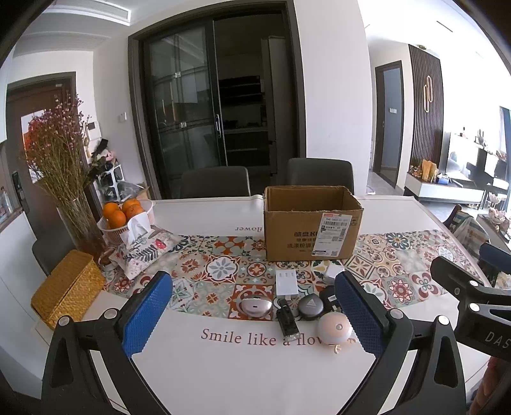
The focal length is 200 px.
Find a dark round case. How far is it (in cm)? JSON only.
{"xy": [310, 306], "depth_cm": 34.9}
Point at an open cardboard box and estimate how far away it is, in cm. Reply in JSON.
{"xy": [311, 223], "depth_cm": 42.6}
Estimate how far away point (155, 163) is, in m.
1.810
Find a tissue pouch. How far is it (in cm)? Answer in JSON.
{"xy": [144, 249], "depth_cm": 50.1}
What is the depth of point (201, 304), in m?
0.404
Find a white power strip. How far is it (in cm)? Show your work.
Pixel: (286, 282)
Edges: (275, 282), (297, 282)
Apparent span = 297 - 275 = 22 px
Actual span ≈ 5.0 cm
Depth = focal length * actual span / apparent span = 200 * 5.0 / 22 = 45.5 cm
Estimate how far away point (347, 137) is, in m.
1.425
